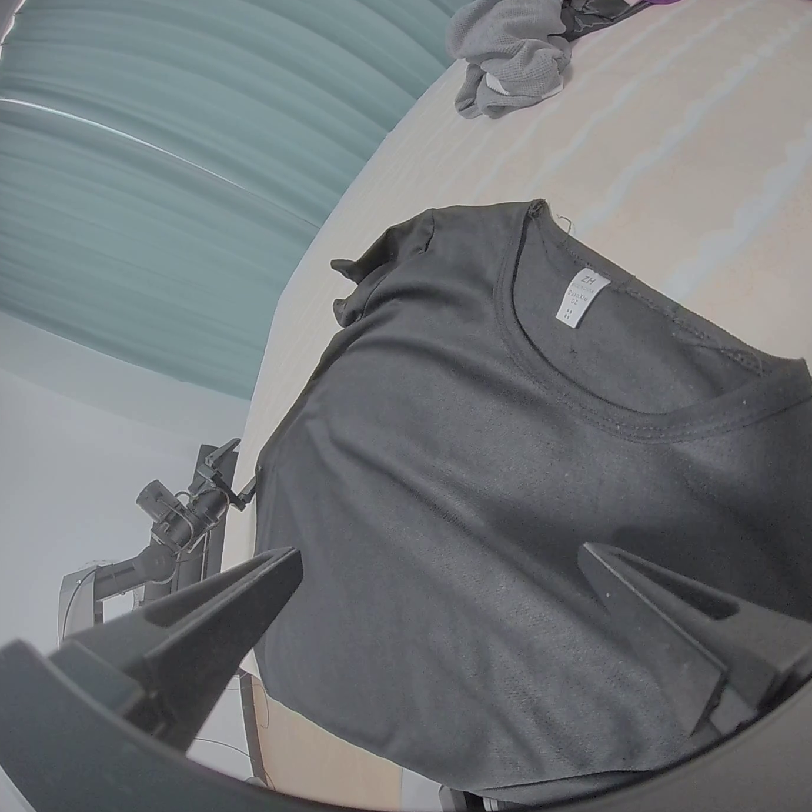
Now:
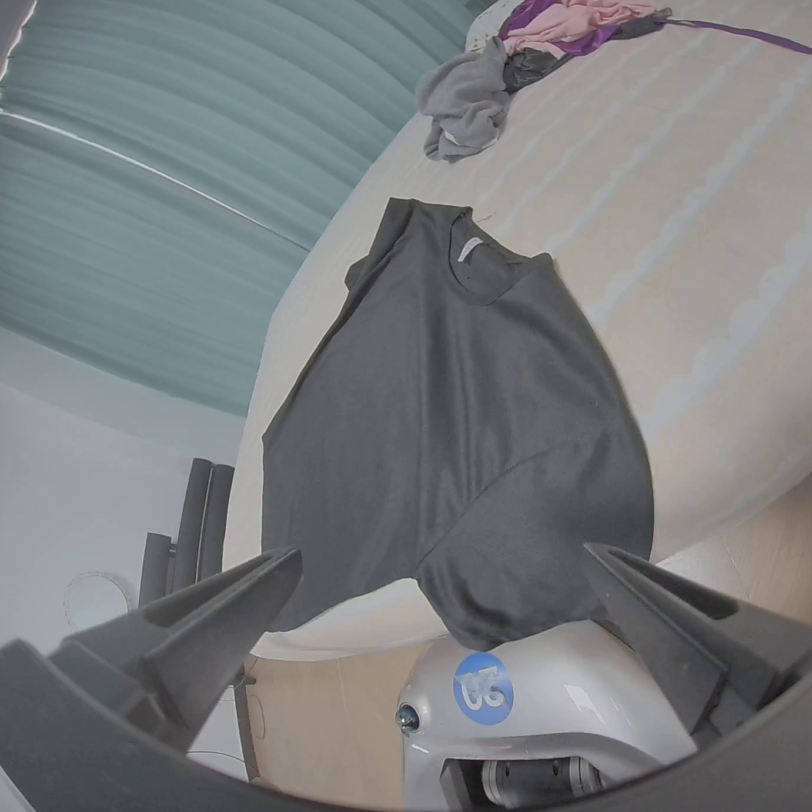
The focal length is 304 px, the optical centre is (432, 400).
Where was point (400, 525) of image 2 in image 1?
[424, 680]
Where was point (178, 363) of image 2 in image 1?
[184, 346]
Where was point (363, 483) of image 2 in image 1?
[368, 586]
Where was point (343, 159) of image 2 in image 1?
[358, 131]
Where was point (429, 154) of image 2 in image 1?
[462, 110]
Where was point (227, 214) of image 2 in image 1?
[232, 190]
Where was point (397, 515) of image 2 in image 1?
[420, 664]
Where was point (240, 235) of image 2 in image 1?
[246, 212]
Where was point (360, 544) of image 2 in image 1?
[364, 667]
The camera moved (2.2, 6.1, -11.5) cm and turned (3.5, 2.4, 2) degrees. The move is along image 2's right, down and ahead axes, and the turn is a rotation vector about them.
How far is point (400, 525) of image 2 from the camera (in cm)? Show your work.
Match in image 1: (424, 680)
Lens distortion: too large to triangulate
Depth ≈ 23.7 cm
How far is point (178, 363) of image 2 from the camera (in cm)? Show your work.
Match in image 1: (184, 346)
Lens distortion: too large to triangulate
Depth ≈ 193.9 cm
